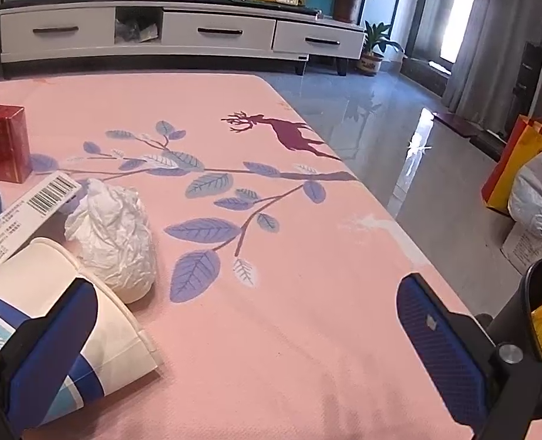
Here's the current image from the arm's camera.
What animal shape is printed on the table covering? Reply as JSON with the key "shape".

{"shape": "deer"}

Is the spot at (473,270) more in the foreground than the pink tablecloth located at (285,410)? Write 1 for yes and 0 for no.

0

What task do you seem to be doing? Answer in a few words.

Possibly clearing rubbish off the table

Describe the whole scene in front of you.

A pink-covered table printed with leafy branches and a deer holds a paper cup on its side, a crumpled white tissue and a couple of boxes. My two gripper fingers reach in over it from the lower corners. Behind the table are a glossy grey floor, a low white cabinet with drawers, a potted plant and grey curtains.

